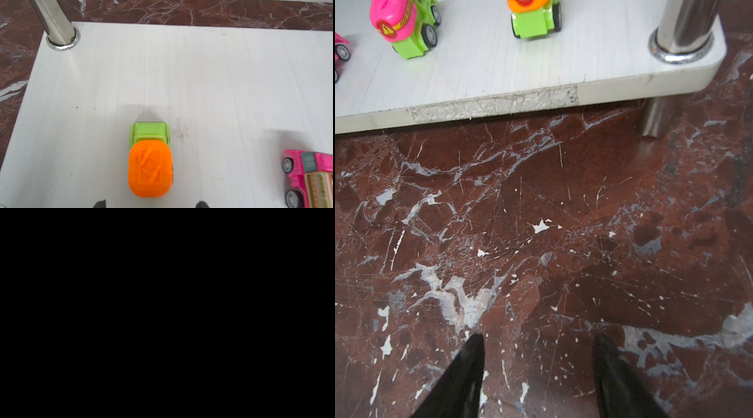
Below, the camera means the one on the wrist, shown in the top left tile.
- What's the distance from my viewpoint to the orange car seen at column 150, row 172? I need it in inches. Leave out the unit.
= 4.0
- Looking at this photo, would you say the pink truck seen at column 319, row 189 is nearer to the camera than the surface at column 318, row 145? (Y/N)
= Y.
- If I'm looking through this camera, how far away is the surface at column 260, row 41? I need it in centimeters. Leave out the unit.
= 20.0
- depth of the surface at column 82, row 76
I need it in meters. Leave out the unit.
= 0.161
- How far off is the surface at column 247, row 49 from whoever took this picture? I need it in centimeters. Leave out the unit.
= 19.4
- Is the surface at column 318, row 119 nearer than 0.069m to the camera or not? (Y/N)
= N.
